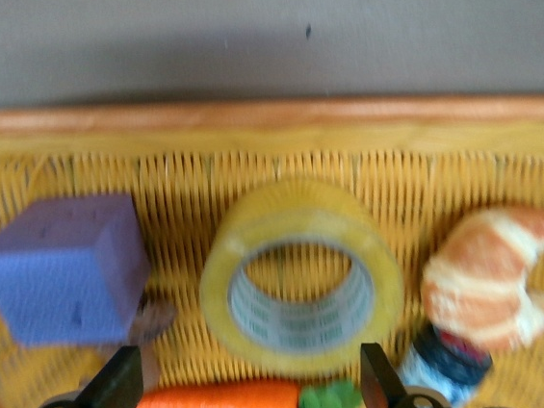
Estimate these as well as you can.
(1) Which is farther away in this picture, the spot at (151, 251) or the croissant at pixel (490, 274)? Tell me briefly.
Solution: It would be the spot at (151, 251).
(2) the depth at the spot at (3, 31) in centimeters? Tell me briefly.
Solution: Somewhere near 20.5 cm.
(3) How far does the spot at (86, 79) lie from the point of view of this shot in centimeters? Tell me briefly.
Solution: Close to 21.3 cm.
